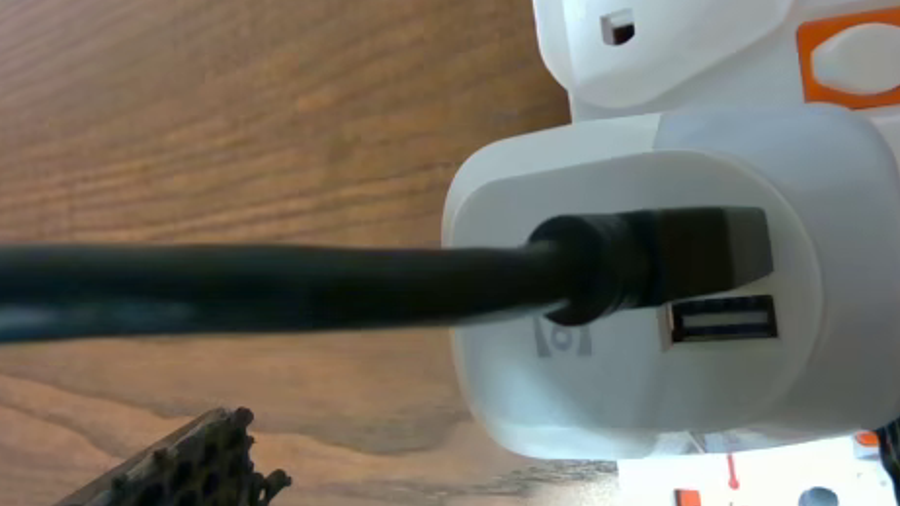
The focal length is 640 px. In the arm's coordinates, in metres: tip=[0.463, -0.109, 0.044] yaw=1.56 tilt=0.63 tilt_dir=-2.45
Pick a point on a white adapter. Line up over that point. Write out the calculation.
White adapter: pixel (633, 385)
Where the gripper would land: (541, 446)
Gap right in the picture ≈ 0.016 m
Gap up in the picture ≈ 0.011 m
Picture right, in the arm's axes = (cos(yaw), sin(yaw)) = (cos(1.56), sin(1.56)) = (0.011, 1.000)
Picture up, in the arm's axes = (-sin(yaw), cos(yaw)) = (-1.000, 0.011)
Move = gap right * picture right + gap up * picture up = 0.016 * (0.011, 1.000) + 0.011 * (-1.000, 0.011) = (-0.011, 0.016) m
Target = tip + move = (0.463, -0.109) + (-0.011, 0.016) = (0.452, -0.093) m
Length of the move = sqrt((-0.011)^2 + 0.016^2) = 0.019 m
Already lined up (within 0.02 m)? 0.019 < 0.02, so yes
